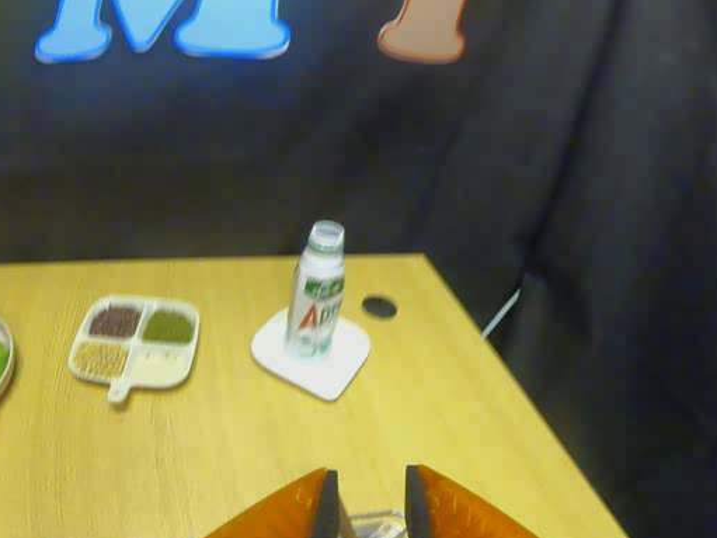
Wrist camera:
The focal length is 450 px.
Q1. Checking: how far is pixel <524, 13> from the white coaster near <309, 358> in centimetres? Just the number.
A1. 70.1

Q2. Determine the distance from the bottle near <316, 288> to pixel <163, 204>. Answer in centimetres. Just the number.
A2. 33.3

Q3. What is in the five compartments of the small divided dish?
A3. It has four compartments, not five.

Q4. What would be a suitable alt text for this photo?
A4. A gripper with orange fingers reaches over a light wooden table holding a white bottle and a divided dish, with dark fabric behind.

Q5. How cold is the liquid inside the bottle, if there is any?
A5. The photo can't show the temperature of anything inside the bottle.

